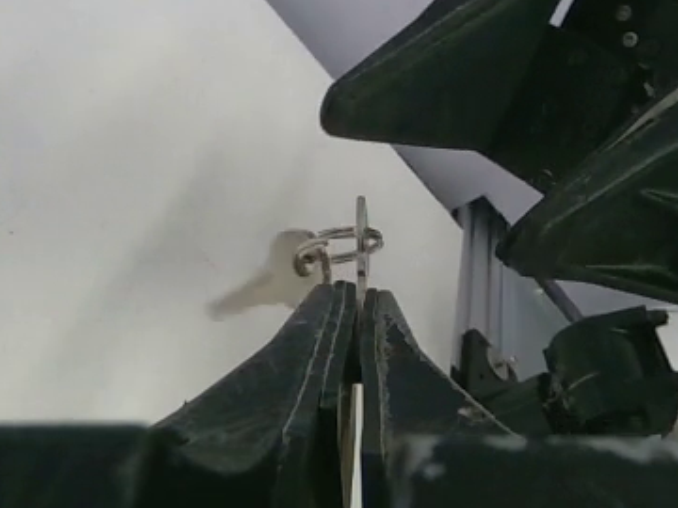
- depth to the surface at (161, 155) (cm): 43
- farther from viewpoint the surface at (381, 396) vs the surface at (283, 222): surface at (283, 222)
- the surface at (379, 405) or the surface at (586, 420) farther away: surface at (586, 420)
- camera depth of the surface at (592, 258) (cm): 17
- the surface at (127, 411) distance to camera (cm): 33
